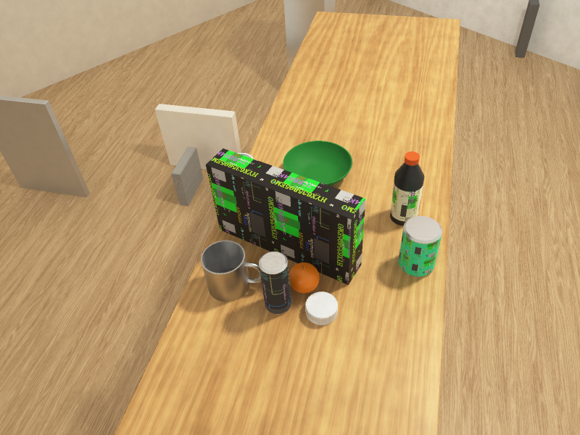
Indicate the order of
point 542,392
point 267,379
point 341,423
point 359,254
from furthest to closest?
1. point 542,392
2. point 359,254
3. point 267,379
4. point 341,423

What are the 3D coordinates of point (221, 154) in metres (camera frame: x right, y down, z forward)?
(-0.141, -0.131, 1.074)

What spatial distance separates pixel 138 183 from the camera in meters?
2.759

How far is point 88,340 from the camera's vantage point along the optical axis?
6.871 ft

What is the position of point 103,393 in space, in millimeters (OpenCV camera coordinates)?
(-691, 651, 1930)

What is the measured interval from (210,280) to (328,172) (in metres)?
0.451

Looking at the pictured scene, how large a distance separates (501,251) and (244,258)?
1647 millimetres

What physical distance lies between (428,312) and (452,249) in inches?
54.97

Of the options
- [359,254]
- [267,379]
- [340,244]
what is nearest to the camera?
[267,379]

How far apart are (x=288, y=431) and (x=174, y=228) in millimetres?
1763

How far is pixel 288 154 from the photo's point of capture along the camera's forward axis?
130.5 cm

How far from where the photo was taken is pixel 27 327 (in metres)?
2.154

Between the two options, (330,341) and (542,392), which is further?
(542,392)

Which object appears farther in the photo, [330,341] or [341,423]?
[330,341]

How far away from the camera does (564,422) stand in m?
1.766

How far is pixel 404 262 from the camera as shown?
1.055 m

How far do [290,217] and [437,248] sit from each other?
294 mm

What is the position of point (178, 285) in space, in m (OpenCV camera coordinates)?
(-0.484, 0.295, 2.265)

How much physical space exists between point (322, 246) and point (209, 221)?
1575 millimetres

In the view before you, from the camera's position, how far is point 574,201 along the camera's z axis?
248.9 centimetres

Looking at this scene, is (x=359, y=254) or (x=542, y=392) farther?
(x=542, y=392)

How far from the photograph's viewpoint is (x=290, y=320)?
1.010 metres

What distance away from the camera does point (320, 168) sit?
1.318 m
